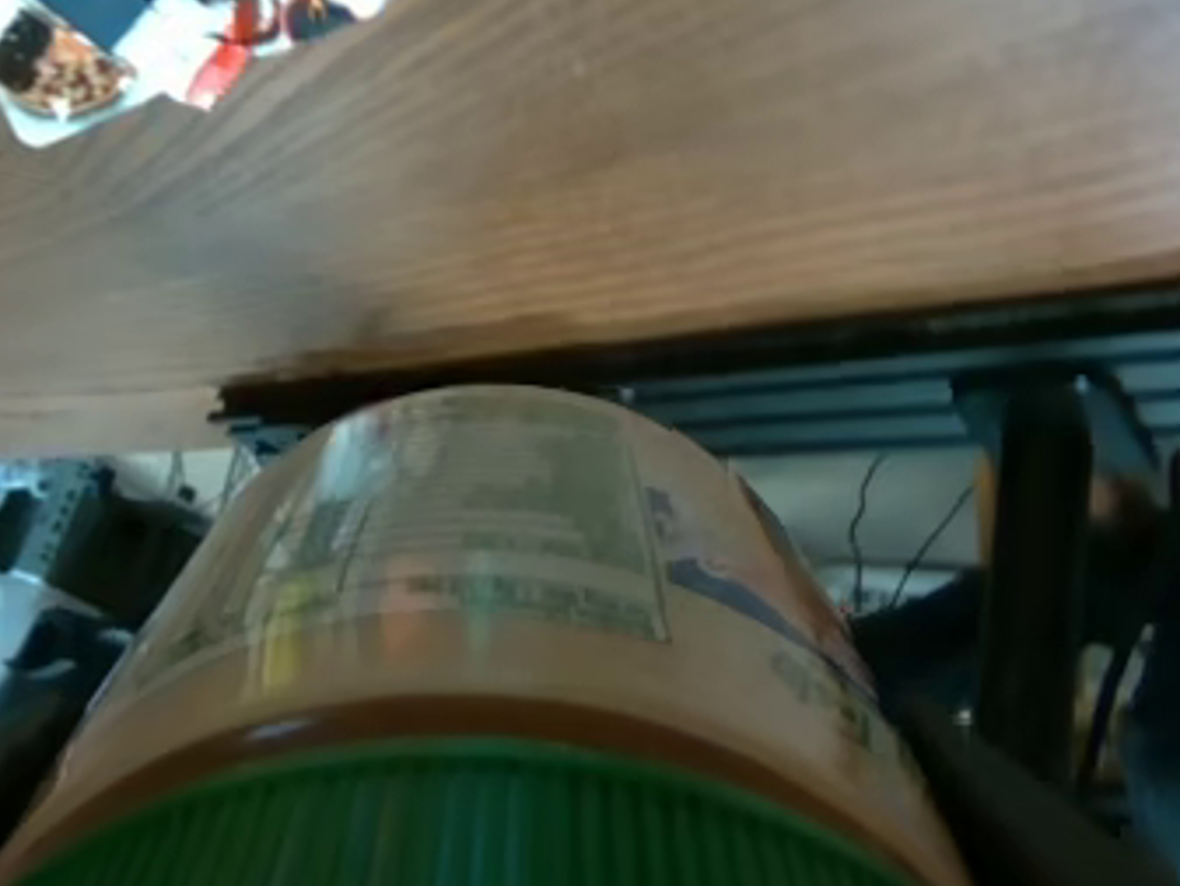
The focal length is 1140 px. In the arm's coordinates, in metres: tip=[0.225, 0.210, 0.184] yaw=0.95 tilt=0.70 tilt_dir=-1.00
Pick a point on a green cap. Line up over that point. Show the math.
Green cap: pixel (390, 856)
Spot straight below the gripper: above the image
Error right in the image ≈ -0.002 m
Error up in the image ≈ 0.035 m (as if seen from straight overhead; perspective puts the point's pixel below the landing spot)
Image right, in the arm's axes = (cos(yaw), sin(yaw)) = (cos(0.95), sin(0.95)) = (0.582, 0.813)
Image up, in the arm's axes = (-sin(yaw), cos(yaw)) = (-0.813, 0.582)
Move = error right * image right + error up * image up = -0.002 * (0.582, 0.813) + 0.035 * (-0.813, 0.582) = (-0.030, 0.019) m
Goal = tip + move = (0.225, 0.210) + (-0.030, 0.019) = (0.195, 0.229) m
Distance to move = sqrt((-0.030)^2 + 0.019^2) = 0.036 m
Already lined up (within 0.02 m)? 0.036 >= 0.02, so no
